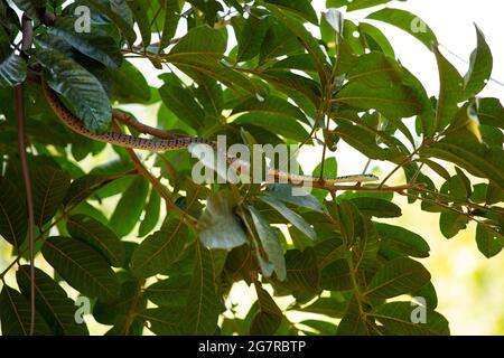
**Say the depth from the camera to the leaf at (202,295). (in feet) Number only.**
5.9

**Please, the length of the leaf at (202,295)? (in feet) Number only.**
0.4

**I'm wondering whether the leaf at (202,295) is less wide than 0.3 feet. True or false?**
true

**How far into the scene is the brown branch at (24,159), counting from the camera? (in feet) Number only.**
5.7

